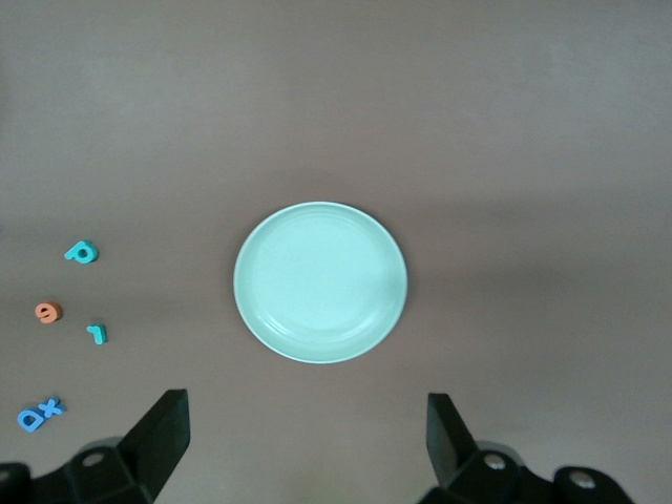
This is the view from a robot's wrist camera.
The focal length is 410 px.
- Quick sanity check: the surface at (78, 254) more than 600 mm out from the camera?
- No
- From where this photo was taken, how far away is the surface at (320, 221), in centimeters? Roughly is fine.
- Around 47 cm
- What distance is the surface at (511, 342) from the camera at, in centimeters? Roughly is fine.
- Around 52 cm
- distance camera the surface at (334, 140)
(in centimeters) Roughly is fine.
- Around 45 cm
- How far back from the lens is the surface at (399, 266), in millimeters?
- Around 468 mm
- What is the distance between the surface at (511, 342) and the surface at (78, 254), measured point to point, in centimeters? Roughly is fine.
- Around 54 cm
